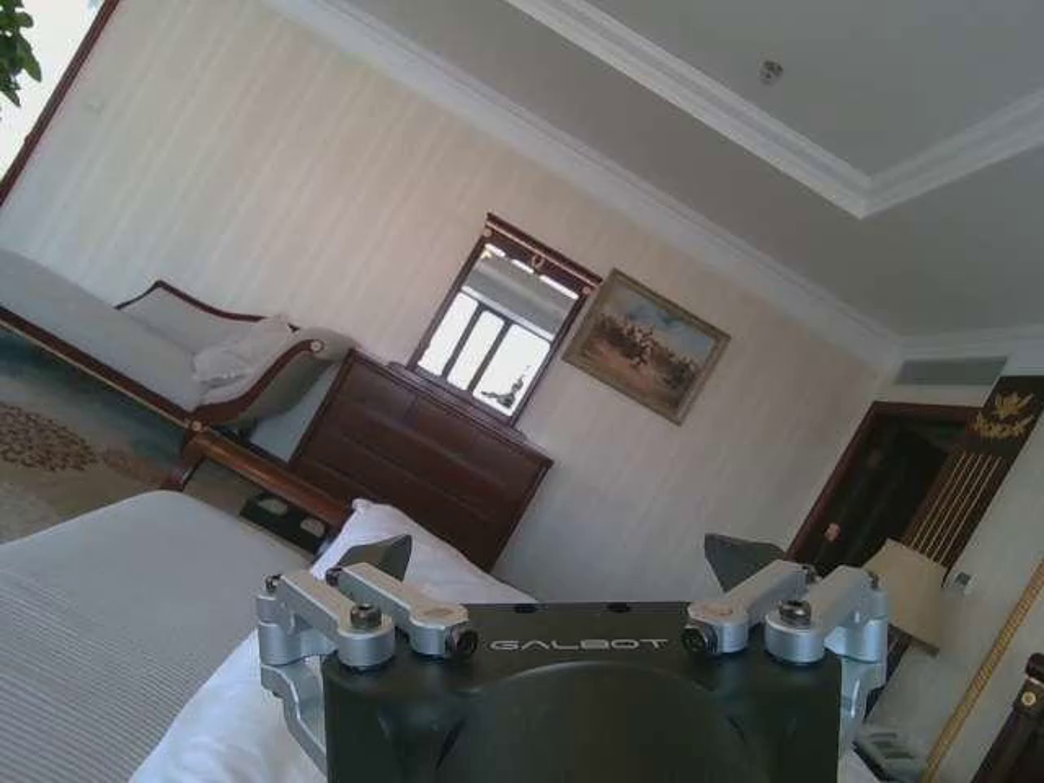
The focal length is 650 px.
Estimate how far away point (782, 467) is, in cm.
382.7
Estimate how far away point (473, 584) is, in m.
1.536
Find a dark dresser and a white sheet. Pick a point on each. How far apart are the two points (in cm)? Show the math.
Dark dresser: at (389, 439), depth ≈ 319.6 cm
White sheet: at (230, 738), depth ≈ 68.4 cm
Offset across the image ≈ 39.9 cm
Depth offset = 319.6 - 68.4 = 251.2 cm
Straight-line distance = √(offset across the image² + depth offset²) = √(39.9² + 251.2²) = 254.3 cm
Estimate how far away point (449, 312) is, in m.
3.628
